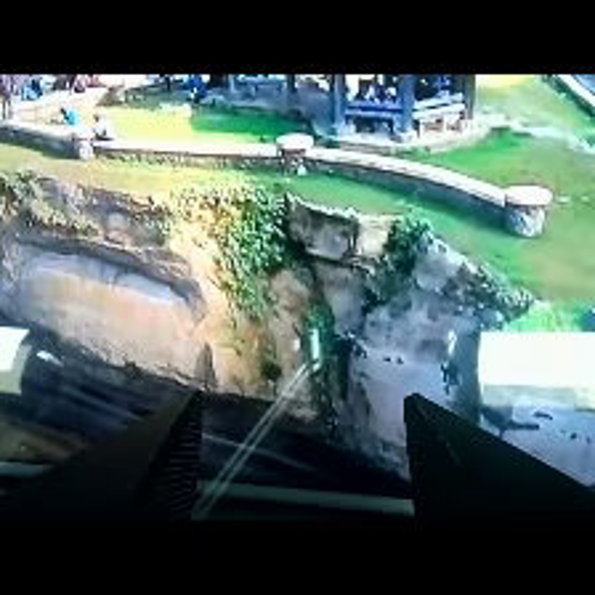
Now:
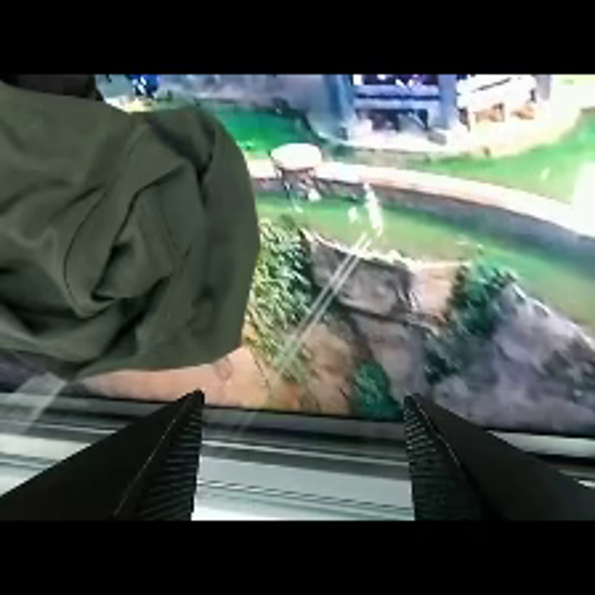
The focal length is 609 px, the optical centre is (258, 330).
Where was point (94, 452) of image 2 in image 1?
on the gripper
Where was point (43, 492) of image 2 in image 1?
on the gripper
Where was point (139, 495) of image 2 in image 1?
on the gripper
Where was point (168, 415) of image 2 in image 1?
on the gripper
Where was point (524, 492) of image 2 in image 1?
on the gripper
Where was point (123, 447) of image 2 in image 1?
on the gripper
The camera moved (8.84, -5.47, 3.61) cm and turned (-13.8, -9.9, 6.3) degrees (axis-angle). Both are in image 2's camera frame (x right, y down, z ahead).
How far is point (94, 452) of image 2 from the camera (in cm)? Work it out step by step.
Match in image 1: it moves with the camera, so can't triangulate
Depth ≈ 13.0 cm
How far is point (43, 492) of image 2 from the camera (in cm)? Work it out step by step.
Match in image 1: it moves with the camera, so can't triangulate
Depth ≈ 11.1 cm
